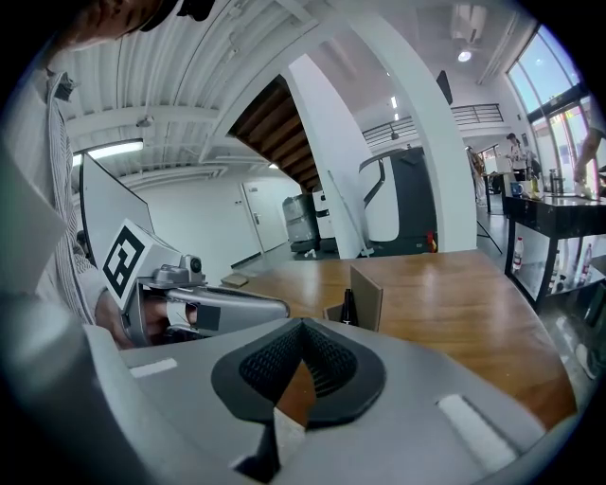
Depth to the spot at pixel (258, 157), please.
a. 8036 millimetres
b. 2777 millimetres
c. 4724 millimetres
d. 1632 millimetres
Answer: b. 2777 millimetres
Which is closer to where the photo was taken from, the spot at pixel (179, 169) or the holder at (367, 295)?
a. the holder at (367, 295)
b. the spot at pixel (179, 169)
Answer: a. the holder at (367, 295)
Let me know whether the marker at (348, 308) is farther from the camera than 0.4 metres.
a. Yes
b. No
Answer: b. No
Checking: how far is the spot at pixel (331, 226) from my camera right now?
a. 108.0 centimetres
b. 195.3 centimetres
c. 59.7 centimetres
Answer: b. 195.3 centimetres
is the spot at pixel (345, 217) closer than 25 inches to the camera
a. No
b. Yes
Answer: a. No
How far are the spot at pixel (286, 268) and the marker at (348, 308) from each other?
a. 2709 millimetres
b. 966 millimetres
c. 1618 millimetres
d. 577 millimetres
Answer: d. 577 millimetres
